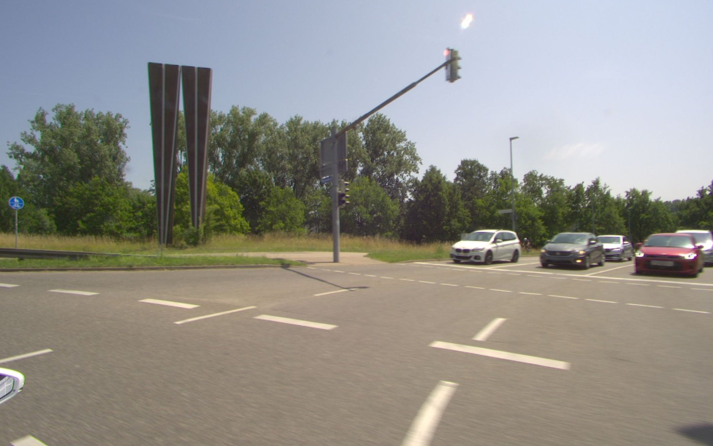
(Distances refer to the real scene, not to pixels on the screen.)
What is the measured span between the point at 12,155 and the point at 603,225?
4228 inches

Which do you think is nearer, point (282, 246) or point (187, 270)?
point (187, 270)

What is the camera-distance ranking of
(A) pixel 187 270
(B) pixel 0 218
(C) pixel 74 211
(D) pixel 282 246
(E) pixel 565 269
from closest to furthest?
(A) pixel 187 270 < (E) pixel 565 269 < (D) pixel 282 246 < (B) pixel 0 218 < (C) pixel 74 211

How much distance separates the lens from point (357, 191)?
6069 cm

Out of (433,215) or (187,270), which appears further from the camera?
(433,215)

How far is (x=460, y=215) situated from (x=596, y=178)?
33627 mm

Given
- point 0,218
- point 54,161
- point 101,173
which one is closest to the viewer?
point 0,218

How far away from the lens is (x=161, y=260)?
1318 cm

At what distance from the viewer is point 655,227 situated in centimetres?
7877

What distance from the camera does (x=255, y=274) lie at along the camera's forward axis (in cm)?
1140

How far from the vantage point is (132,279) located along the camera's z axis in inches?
403

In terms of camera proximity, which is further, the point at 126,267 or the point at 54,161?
the point at 54,161

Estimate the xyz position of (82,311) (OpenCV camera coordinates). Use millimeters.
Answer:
(-4700, 1462, 6672)

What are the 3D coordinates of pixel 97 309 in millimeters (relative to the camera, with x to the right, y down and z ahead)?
(-4532, 1463, 6789)

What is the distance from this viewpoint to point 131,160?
71.4 metres

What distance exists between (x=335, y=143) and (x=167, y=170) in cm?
1460

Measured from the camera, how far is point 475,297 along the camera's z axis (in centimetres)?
814

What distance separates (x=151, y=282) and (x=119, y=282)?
736mm

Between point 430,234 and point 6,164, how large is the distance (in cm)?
7052

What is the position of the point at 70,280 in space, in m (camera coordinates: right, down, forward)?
(-7.55, 1.45, 10.24)

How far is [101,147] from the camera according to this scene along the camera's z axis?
6370cm

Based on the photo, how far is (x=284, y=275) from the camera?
11.5 m

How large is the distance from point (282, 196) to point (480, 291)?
181ft
